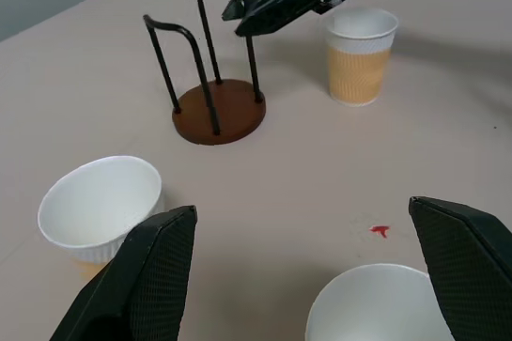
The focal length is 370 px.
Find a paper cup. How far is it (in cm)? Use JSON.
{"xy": [363, 70], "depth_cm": 36.3}
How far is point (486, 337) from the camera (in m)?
0.07
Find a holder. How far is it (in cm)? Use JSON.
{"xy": [220, 111], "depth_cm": 38.9}
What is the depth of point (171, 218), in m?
0.09
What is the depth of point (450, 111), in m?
0.38
